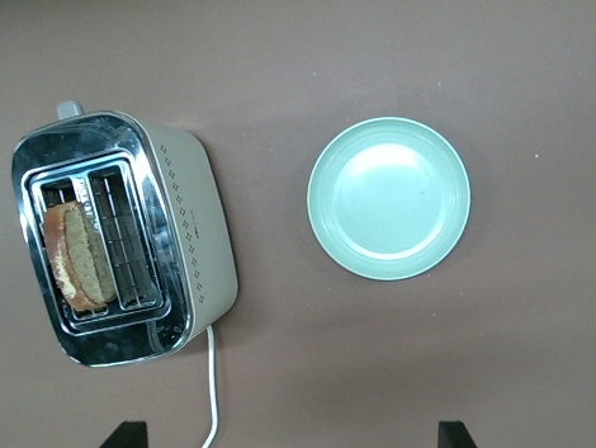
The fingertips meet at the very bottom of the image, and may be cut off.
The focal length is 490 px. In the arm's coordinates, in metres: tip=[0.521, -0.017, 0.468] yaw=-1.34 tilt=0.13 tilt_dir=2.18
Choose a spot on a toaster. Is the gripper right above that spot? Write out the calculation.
Toaster: at (140, 177)
Where the gripper would land: (364, 242)
Error right in the picture ≈ -0.204 m
Error up in the picture ≈ 0.088 m
Picture right, in the arm's axes = (cos(yaw), sin(yaw)) = (cos(-1.34), sin(-1.34)) = (0.229, -0.973)
Picture up, in the arm's axes = (-sin(yaw), cos(yaw)) = (0.973, 0.229)
Move = error right × picture right + error up × picture up = -0.204 × (0.229, -0.973) + 0.088 × (0.973, 0.229) = (0.039, 0.219) m
Target = tip + move = (0.521, -0.017) + (0.039, 0.219) = (0.560, 0.202) m
Distance to move = √(0.039² + 0.219²) = 0.222 m
Lined up (within 0.02 m)? 0.222 ≥ 0.02, so no
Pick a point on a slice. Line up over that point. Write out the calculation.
Slice: at (81, 268)
Where the gripper would land: (364, 242)
Error right in the picture ≈ -0.252 m
Error up in the picture ≈ 0.006 m, after correcting for the viewing angle (in raw pixels, the point is below the landing spot)
Picture right, in the arm's axes = (cos(yaw), sin(yaw)) = (cos(-1.34), sin(-1.34)) = (0.229, -0.973)
Picture up, in the arm's axes = (-sin(yaw), cos(yaw)) = (0.973, 0.229)
Move = error right × picture right + error up × picture up = -0.252 × (0.229, -0.973) + 0.006 × (0.973, 0.229) = (-0.052, 0.247) m
Target = tip + move = (0.521, -0.017) + (-0.052, 0.247) = (0.469, 0.230) m
Distance to move = √((-0.052)² + 0.247²) = 0.252 m
Already lined up (within 0.02 m)? 0.252 ≥ 0.02, so no
